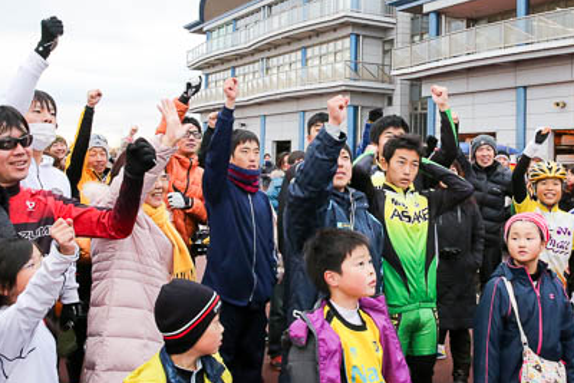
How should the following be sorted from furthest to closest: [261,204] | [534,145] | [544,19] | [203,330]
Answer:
[544,19] → [534,145] → [261,204] → [203,330]

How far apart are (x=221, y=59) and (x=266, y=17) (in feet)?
18.8

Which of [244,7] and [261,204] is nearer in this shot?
[261,204]

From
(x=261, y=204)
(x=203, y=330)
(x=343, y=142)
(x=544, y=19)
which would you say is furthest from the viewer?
(x=544, y=19)

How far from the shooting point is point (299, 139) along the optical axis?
32.7 meters

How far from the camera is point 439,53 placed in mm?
22525

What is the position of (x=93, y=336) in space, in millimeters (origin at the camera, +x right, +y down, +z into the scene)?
(-1079, 808, 3738)

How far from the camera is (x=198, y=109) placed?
43.7m

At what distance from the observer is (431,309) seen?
417cm

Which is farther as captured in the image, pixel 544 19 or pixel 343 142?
pixel 544 19

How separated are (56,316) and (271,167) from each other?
73.4 ft

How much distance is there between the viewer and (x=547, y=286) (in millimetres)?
3768

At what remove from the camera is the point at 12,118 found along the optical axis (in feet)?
10.8

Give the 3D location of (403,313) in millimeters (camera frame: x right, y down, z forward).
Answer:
(788, 808, 4128)

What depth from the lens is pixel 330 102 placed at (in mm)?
3443

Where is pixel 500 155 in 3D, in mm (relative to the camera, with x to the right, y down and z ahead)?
(3293, -548, 9158)

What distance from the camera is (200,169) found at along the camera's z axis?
6.80 m

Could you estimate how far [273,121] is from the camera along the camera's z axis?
3534cm

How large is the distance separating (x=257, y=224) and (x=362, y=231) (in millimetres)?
1084

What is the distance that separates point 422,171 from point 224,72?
1517 inches

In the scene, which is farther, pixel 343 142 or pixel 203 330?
pixel 343 142

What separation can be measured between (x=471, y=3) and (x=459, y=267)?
19779 millimetres

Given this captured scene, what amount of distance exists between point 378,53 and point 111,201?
2746 centimetres
